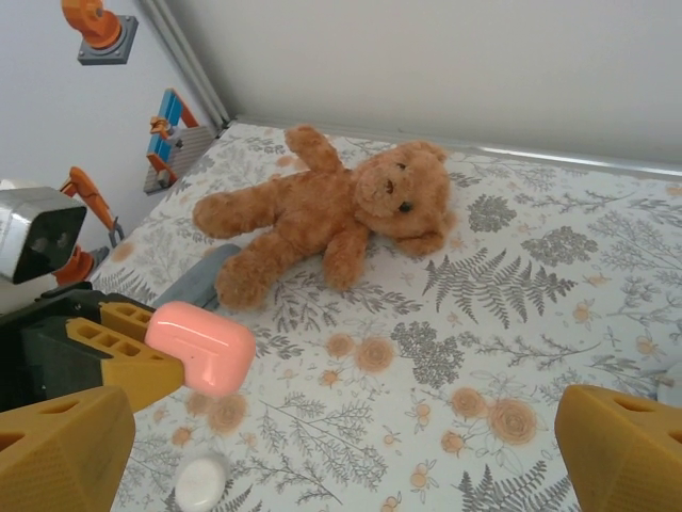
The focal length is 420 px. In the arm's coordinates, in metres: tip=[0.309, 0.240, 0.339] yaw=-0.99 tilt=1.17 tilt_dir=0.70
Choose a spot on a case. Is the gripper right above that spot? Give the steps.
Case: pixel (201, 347)
Going straight down, the gripper lands: below the picture
Error right in the picture: about -0.101 m
Error up in the picture: about 0.071 m
Picture right, in the arm's axes = (cos(yaw), sin(yaw)) = (cos(-0.99), sin(-0.99)) = (0.549, -0.836)
Picture up, in the arm's axes = (-sin(yaw), cos(yaw)) = (0.836, 0.549)
Move = error right * picture right + error up * picture up = -0.101 * (0.549, -0.836) + 0.071 * (0.836, 0.549) = (0.004, 0.123) m
Goal = tip + move = (0.309, 0.240) + (0.004, 0.123) = (0.313, 0.363) m
Length of the move = sqrt(0.004^2 + 0.123^2) = 0.123 m
Lined up (within 0.02 m)? 0.123 >= 0.02, so no
